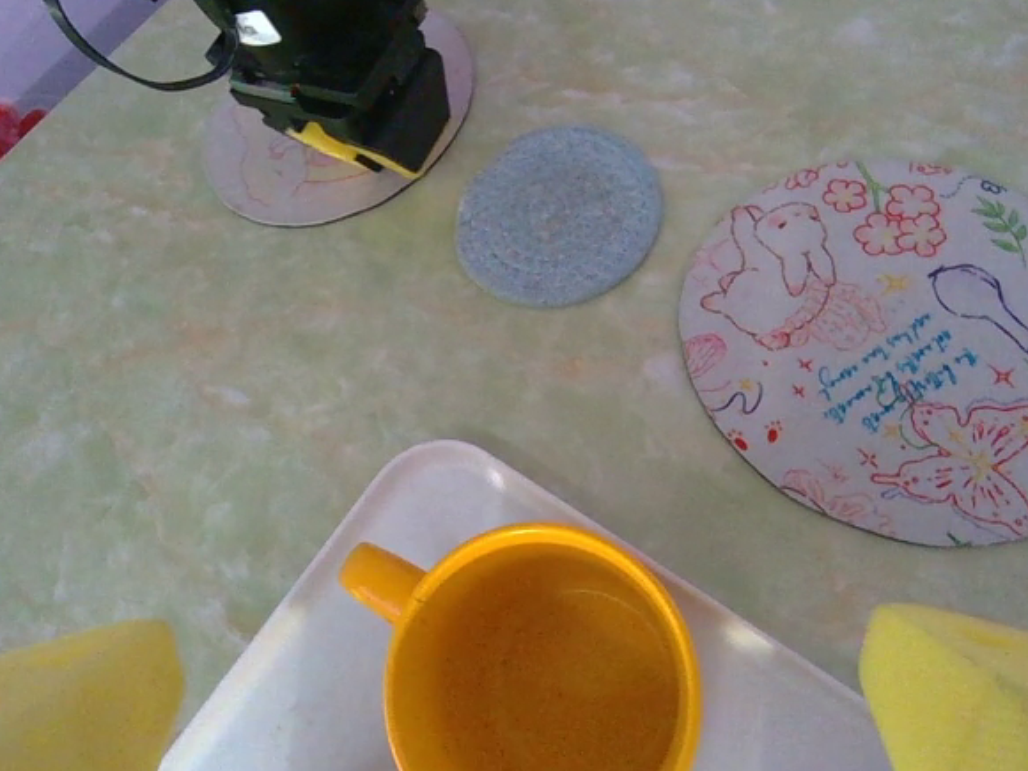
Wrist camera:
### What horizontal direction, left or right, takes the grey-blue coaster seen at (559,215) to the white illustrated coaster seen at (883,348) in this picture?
right

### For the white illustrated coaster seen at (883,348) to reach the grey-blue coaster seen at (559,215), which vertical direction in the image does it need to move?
up

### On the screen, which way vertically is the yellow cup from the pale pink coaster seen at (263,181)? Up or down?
down

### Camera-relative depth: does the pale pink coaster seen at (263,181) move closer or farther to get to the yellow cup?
closer

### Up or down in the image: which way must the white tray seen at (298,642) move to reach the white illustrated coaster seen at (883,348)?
up

